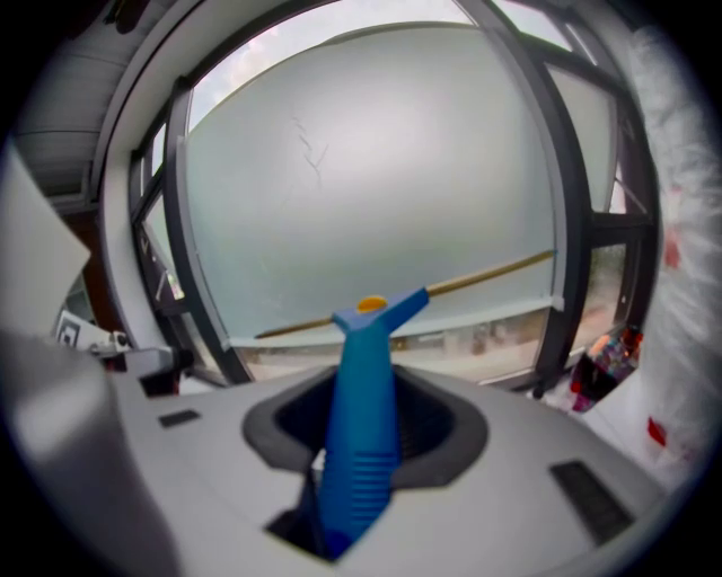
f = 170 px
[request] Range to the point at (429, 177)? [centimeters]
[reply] 44.6
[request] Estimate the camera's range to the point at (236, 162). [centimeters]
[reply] 52.2
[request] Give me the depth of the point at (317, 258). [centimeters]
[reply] 58.1
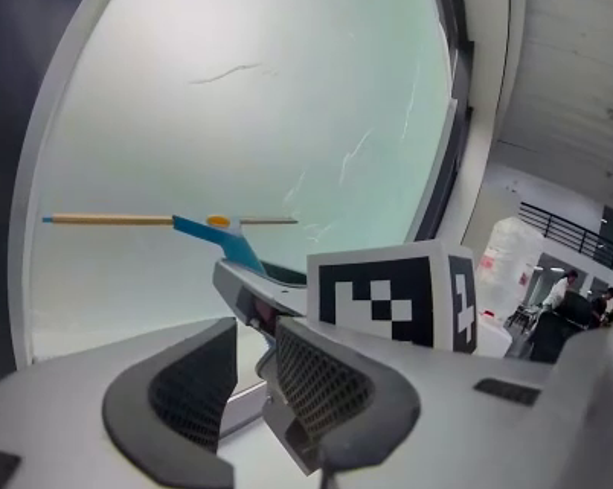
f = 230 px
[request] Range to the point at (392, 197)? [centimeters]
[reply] 89.3
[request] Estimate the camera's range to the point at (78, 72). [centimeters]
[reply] 9.8
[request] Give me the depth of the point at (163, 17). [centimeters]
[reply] 12.6
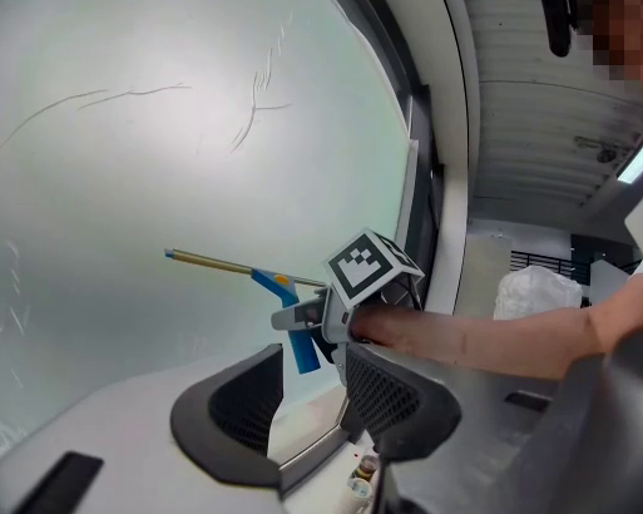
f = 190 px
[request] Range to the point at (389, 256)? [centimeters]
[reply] 17.9
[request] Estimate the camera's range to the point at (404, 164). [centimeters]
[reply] 89.0
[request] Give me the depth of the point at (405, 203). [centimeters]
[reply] 89.7
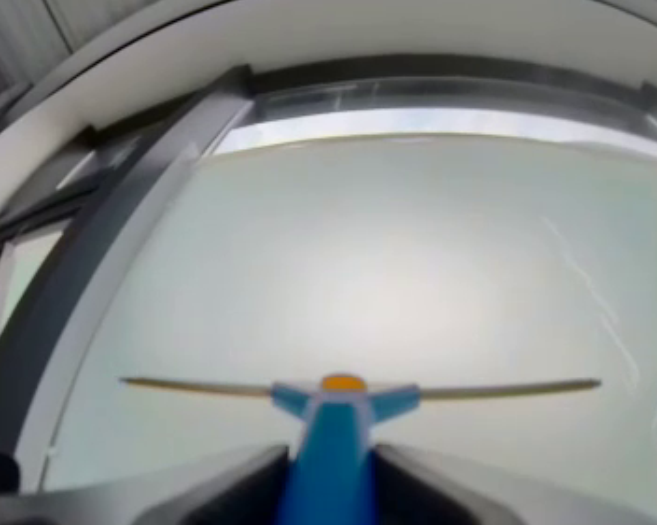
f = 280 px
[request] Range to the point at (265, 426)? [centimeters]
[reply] 25.7
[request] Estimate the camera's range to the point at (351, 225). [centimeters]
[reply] 44.4
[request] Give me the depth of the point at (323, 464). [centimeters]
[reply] 8.4
